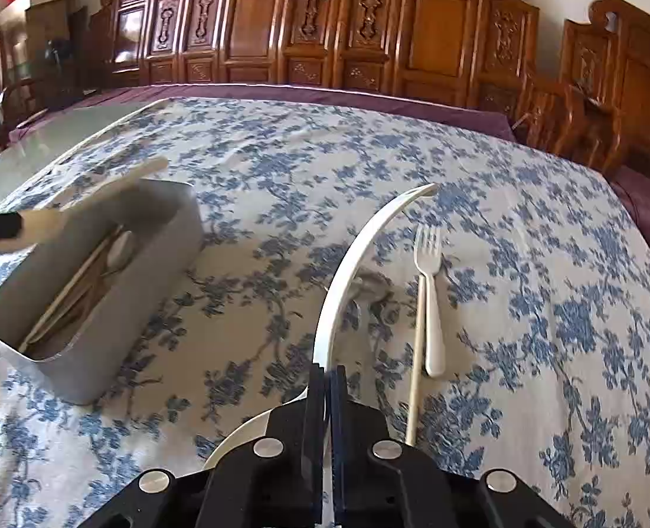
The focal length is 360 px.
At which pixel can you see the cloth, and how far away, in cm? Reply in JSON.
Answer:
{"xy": [565, 302], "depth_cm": 29.0}

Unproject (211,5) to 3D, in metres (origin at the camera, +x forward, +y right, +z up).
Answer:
(1.205, -0.480, 1.112)

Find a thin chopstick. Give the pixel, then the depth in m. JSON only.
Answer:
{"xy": [417, 361], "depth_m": 0.239}

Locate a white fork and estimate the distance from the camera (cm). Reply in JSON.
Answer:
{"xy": [430, 297], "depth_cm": 28.1}

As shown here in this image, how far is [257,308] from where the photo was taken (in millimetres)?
275

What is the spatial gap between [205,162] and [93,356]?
342 millimetres

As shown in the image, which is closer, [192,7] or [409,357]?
[409,357]

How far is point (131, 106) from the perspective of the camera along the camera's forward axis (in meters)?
0.73

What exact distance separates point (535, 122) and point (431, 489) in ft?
3.48

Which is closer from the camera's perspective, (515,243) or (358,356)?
(358,356)

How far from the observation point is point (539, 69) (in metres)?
1.02

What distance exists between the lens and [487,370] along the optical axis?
0.24 metres

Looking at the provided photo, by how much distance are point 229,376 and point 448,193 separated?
0.33 metres

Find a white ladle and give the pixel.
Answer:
(346,267)

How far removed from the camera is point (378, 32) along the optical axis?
1.10m

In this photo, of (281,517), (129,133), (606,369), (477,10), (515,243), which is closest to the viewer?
(281,517)

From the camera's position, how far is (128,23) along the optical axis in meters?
1.32

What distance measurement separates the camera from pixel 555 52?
95.9 cm

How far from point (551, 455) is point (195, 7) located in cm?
177.9

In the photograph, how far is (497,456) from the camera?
0.610 feet

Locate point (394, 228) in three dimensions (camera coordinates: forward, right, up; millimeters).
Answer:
(361, 70, 36)
